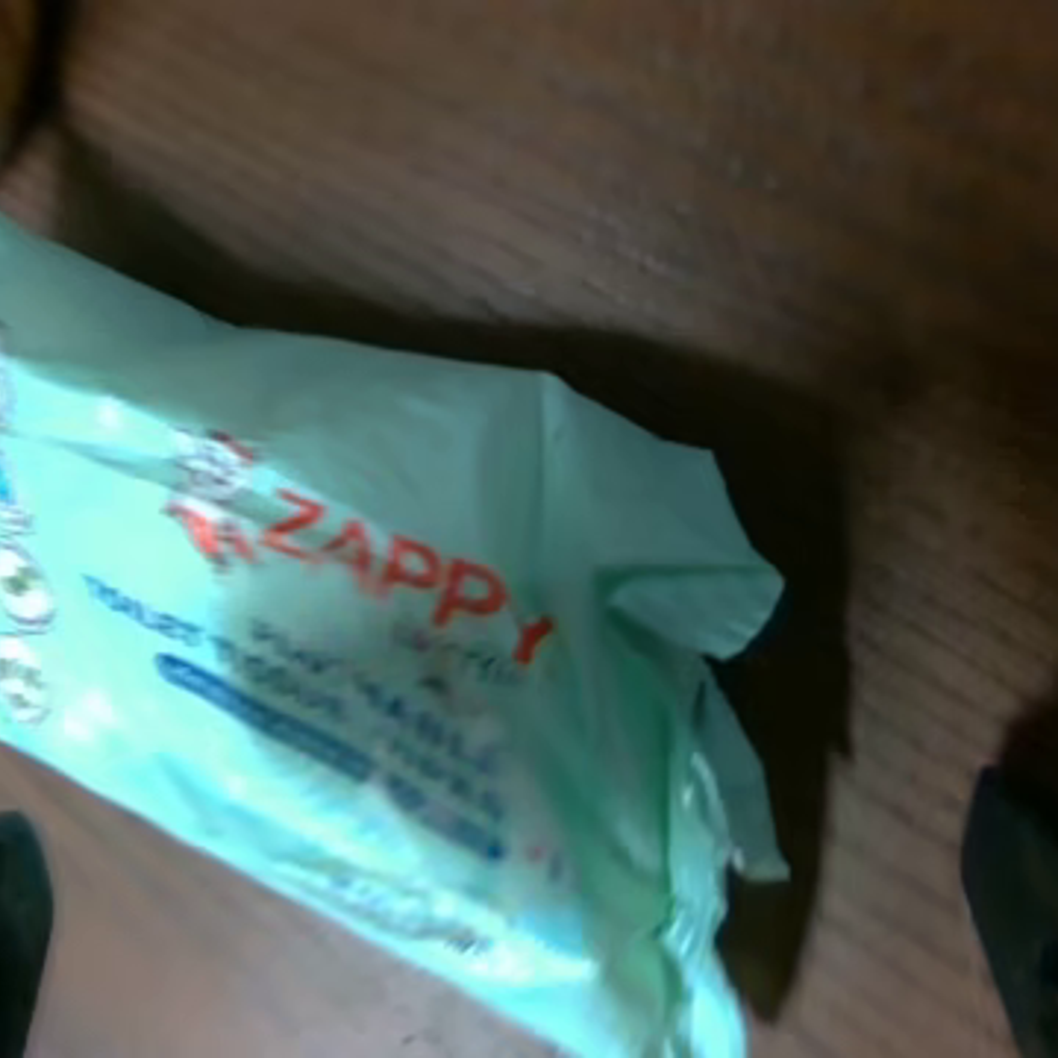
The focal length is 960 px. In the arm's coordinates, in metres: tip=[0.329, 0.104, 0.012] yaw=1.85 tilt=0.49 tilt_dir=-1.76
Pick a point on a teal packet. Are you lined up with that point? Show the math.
Teal packet: at (333, 589)
Spot straight below the gripper: (481, 869)
Offset right in the image: about -0.016 m
Offset up in the image: about 0.028 m
Image right, in the arm's axes = (cos(yaw), sin(yaw)) = (cos(1.85), sin(1.85)) = (-0.276, 0.961)
Image up, in the arm's axes = (-sin(yaw), cos(yaw)) = (-0.961, -0.276)
Move = offset right * image right + offset up * image up = -0.016 * (-0.276, 0.961) + 0.028 * (-0.961, -0.276) = (-0.022, -0.023) m
Target = tip + move = (0.329, 0.104) + (-0.022, -0.023) = (0.307, 0.081) m
Length of the move = sqrt((-0.022)^2 + (-0.023)^2) = 0.032 m
Lined up (within 0.02 m)? 0.032 >= 0.02, so no
